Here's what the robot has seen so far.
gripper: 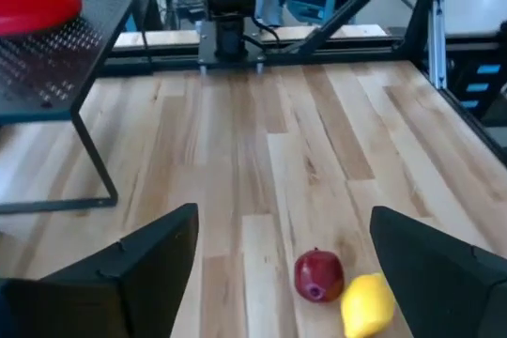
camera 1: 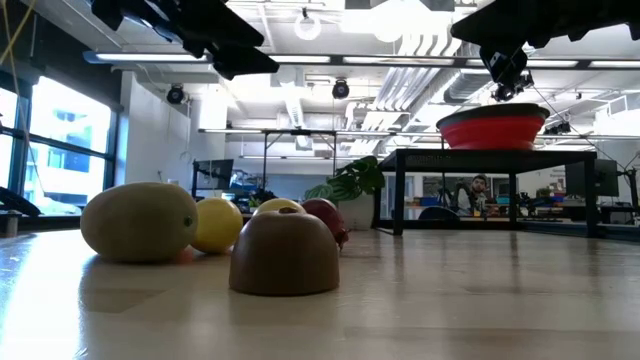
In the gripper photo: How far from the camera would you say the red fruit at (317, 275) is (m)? about 0.265 metres
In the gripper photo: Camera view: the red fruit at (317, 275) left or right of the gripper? right
